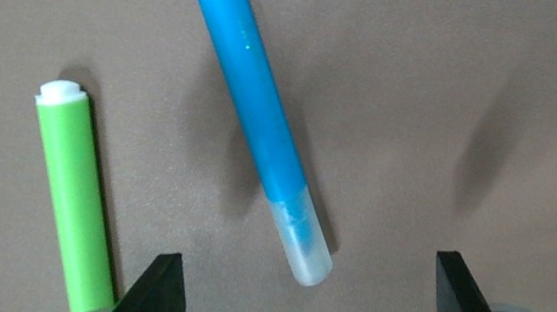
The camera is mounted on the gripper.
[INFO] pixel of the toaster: not found
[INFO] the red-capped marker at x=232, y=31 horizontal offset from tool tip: not in view
